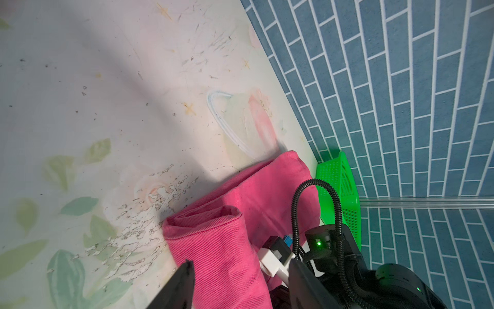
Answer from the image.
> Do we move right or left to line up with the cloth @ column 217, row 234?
Left.
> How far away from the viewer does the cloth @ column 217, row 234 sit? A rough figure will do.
0.20 m.
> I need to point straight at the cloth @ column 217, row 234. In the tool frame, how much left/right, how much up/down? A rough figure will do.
Left: 0.03 m, down: 0.07 m.
